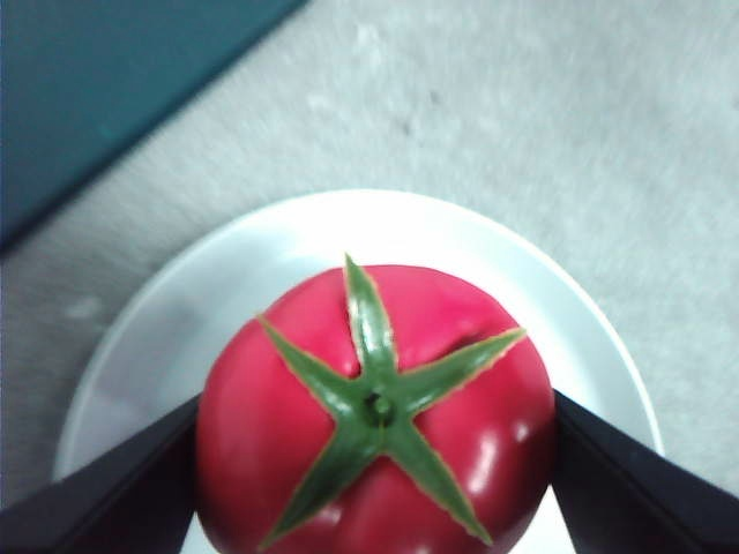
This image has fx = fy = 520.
distance from the green stem near (380, 405) to pixel (441, 494)? A rough figure will do.
Answer:
2 cm.
Who is nearer to the camera, pixel (113, 263) or the green stem near (380, 405)?
Answer:
The green stem near (380, 405).
Taking depth into account, what's the distance between pixel (113, 263) and pixel (157, 193)? A rough figure will do.
Answer:
3 cm.
Say the depth of pixel (157, 193). A rough figure will do.
Answer:
21 cm.
Has pixel (31, 165) got more than 30 cm of space between it and the camera? Return a boolean.
Answer:
False
